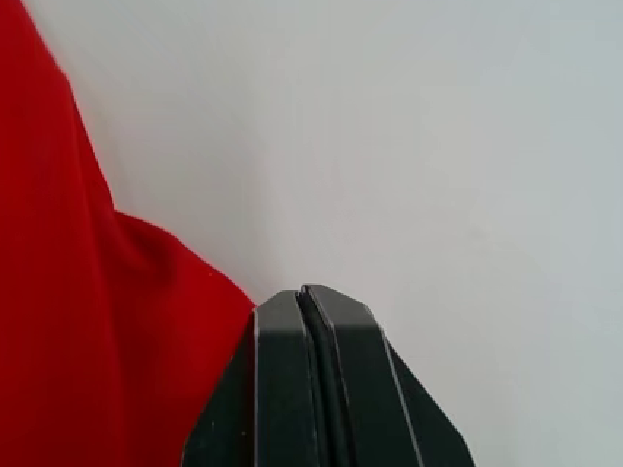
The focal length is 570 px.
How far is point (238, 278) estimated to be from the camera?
124 millimetres

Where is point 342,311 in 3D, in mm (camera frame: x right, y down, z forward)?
(4, 10, 77)

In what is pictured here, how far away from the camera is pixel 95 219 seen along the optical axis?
0.390 ft

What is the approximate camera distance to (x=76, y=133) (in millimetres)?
134

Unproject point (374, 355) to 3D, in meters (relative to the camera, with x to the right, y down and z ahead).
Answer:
(0.007, 0.015, 0.069)

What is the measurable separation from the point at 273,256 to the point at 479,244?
0.161 ft

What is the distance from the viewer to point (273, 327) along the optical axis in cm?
7.4

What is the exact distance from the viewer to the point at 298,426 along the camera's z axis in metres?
0.060

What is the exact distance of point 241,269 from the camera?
0.411ft

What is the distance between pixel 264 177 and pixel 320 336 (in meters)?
0.074

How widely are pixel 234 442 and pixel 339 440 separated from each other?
1.1 centimetres

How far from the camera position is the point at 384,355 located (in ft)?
0.228

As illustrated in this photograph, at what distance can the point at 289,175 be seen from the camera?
0.141 metres

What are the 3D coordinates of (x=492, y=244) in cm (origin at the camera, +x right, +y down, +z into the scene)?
(4.3, 0.3, 13.8)

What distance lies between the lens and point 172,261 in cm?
11.6

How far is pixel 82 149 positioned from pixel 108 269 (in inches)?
1.42
